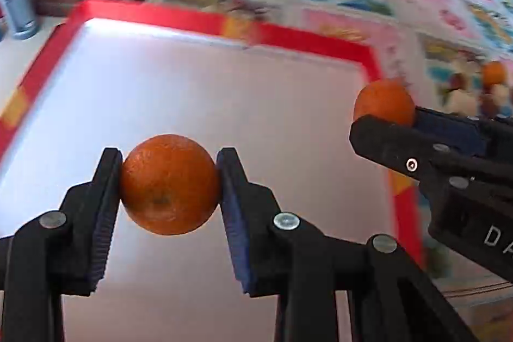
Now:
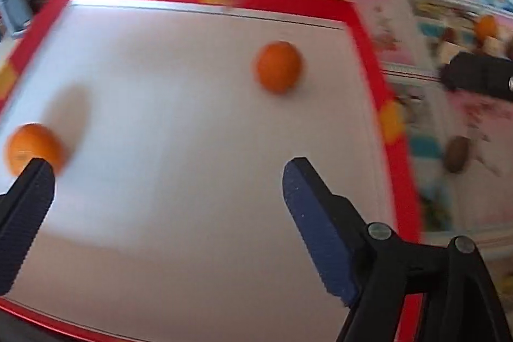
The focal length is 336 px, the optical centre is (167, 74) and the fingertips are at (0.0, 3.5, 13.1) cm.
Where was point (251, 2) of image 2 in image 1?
[270, 39]
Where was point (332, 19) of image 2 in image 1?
[349, 61]
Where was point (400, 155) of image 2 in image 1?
[407, 206]
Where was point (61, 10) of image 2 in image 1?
[76, 32]
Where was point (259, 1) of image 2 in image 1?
[278, 38]
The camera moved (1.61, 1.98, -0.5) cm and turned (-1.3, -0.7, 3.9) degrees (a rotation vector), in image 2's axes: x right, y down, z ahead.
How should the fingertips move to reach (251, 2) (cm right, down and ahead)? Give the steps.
In image 1: (270, 39)
Lens distortion: small
Without the rotation = (270, 39) rotated by (1.3, 0.7, -3.9) degrees = (272, 24)
Parallax in y = 24 - 2 = 22 px
Pixels from centre = 24 - 74 = -50 px
Depth = (focal length * move down - pixels from centre * move ahead) / parallax = (336 * 1.98 - (-50) * (-0.5)) / 22 = (665.28 - 25) / 22 = 640.28 / 22 = 29.1 cm
Right of the camera: about 7.6 cm
Down from the camera: about -6.5 cm
Offset = (right, down, depth) - fingertips = (7.6, -6.5, 29.1) - (0.0, 3.5, 13.1) = (7.6, -10.0, 16.0) cm
Would closing now pinch that exact spot? no
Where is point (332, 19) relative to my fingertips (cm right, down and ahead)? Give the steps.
In image 1: (349, 61)
Lens distortion: too large to triangulate
Depth by eye: about 27.2 cm
Right of the camera: about 14.8 cm
Down from the camera: about -4.9 cm
Offset = (right, down, depth) - fingertips = (14.8, -4.9, 27.2) - (0.0, 3.5, 13.1) = (14.8, -8.4, 14.1) cm
Would closing now pinch that exact spot? no
